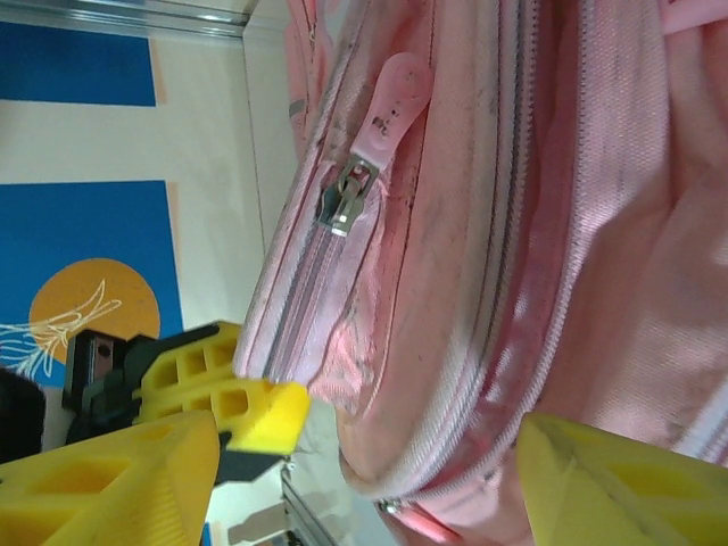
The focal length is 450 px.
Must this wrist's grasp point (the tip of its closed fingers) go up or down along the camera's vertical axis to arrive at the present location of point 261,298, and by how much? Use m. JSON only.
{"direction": "up", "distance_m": 0.027}

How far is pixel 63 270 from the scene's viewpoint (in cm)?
60.7

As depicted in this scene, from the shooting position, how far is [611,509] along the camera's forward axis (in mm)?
60

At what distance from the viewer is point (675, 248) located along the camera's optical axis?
99 mm

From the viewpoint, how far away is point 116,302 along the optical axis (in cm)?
63.8

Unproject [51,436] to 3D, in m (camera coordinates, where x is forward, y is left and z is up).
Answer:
(0.169, 0.118, -0.062)

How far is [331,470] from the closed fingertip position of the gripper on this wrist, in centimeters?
50.9

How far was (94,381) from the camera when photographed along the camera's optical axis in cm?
18.3

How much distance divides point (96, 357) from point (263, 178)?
500mm

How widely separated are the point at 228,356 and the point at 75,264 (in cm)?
56.2

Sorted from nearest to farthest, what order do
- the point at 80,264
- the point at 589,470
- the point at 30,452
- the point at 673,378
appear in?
1. the point at 589,470
2. the point at 673,378
3. the point at 30,452
4. the point at 80,264

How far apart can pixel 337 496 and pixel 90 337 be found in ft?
1.429

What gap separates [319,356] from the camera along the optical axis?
0.128 m

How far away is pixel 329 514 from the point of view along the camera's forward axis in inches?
22.91

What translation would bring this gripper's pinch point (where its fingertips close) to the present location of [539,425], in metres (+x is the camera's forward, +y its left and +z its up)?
(-0.010, -0.032, 0.005)

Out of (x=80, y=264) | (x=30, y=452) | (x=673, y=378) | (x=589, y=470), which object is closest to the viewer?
(x=589, y=470)

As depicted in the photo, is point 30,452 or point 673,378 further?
point 30,452

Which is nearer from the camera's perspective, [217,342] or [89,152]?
[217,342]

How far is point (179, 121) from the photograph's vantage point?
0.671 m

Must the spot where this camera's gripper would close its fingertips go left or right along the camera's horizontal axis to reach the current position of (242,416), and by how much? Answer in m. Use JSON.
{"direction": "left", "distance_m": 0.043}

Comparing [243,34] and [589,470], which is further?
[243,34]

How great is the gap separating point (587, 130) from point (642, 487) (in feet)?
0.241

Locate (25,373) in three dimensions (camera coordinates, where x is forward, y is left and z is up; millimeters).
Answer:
(589, 448, -134)

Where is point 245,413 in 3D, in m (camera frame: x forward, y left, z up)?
(0.157, 0.041, -0.050)

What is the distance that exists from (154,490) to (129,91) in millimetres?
711

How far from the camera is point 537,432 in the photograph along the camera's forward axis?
8.4 cm

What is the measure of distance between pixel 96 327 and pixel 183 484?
2.132 ft
